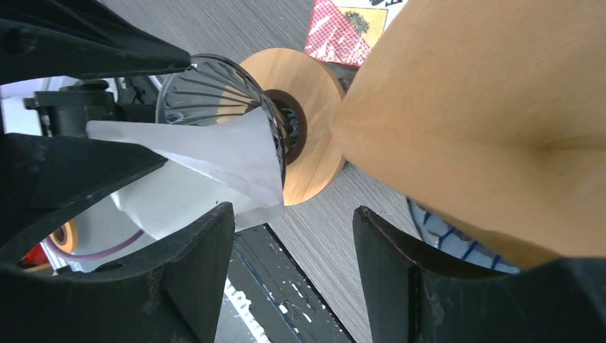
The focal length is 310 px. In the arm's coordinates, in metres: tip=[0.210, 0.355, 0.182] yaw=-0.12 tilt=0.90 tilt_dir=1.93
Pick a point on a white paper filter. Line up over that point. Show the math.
White paper filter: pixel (221, 167)
Where the gripper would land: (385, 177)
Offset right in the image ≈ -0.032 m
Offset up in the image ≈ 0.021 m
Image right, in the arm's axes = (cos(yaw), sin(yaw)) = (cos(-0.12), sin(-0.12)) = (0.993, -0.120)
Image up, in the arm's axes = (-sin(yaw), cos(yaw)) = (0.120, 0.993)
Move = offset right × image right + offset up × image up = -0.032 × (0.993, -0.120) + 0.021 × (0.120, 0.993) = (-0.029, 0.025) m
Target = tip + move = (0.210, 0.355) + (-0.029, 0.025) = (0.181, 0.380) m
Distance to move = √((-0.029)² + 0.025²) = 0.038 m
Lined up before moving (within 0.02 m)? 0.038 ≥ 0.02, so no
